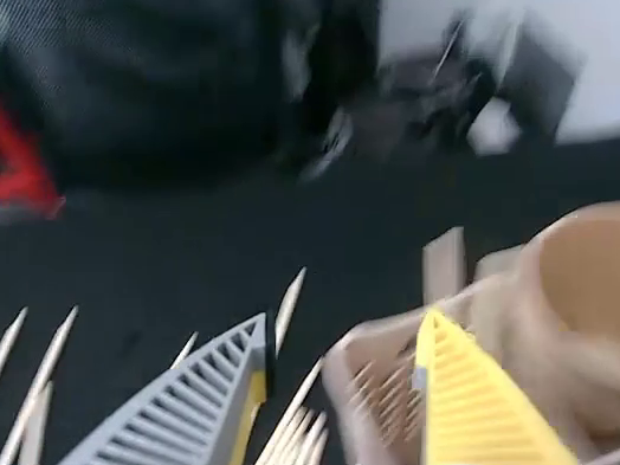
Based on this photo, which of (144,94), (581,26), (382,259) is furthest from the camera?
(581,26)

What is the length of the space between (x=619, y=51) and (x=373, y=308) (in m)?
0.896

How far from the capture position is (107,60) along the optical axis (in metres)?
0.727

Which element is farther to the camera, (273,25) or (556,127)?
(556,127)

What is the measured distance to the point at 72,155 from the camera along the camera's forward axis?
85.5 cm

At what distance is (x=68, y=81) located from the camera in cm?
74.7

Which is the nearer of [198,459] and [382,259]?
[198,459]

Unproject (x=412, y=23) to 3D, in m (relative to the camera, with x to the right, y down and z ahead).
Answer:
(0.306, -0.627, 1.621)

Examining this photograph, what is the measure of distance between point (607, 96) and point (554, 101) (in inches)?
6.89

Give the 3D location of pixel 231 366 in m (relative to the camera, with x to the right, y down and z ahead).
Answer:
(-0.016, 0.027, 0.110)

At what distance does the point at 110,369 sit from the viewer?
0.388m

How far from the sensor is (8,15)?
0.682 m

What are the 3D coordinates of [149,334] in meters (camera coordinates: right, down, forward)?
(-0.121, 0.077, 0.406)

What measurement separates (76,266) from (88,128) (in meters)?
0.423

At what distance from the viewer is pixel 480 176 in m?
0.497

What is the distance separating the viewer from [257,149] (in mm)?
917

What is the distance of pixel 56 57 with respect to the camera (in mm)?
719

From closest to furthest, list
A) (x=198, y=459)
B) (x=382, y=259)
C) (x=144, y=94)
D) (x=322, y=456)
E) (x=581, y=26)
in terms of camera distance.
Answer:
(x=198, y=459)
(x=322, y=456)
(x=382, y=259)
(x=144, y=94)
(x=581, y=26)

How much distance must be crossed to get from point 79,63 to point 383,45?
1164 millimetres

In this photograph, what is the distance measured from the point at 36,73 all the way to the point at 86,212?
14.16 inches

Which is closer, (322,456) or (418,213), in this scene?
(322,456)

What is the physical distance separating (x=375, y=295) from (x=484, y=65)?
128.8cm

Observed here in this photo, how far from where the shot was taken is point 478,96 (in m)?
1.515
